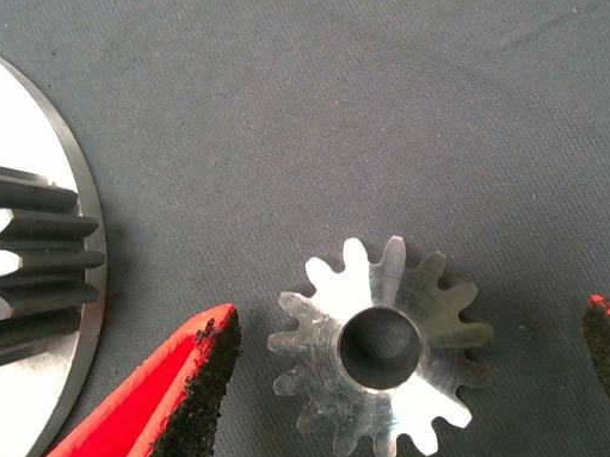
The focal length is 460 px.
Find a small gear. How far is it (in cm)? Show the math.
Pixel: (365, 406)
Opposite edges: (297, 328), (489, 379)
Apparent size = √((489 − 297)² + (379 − 328)²) = 199 px
Real size ≈ 4.0 cm
Depth = focal length × real size ÷ apparent size = 460 × 4.0 ÷ 199 = 9.2 cm
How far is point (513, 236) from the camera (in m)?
0.109
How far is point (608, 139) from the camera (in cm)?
11.0
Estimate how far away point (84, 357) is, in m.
0.107
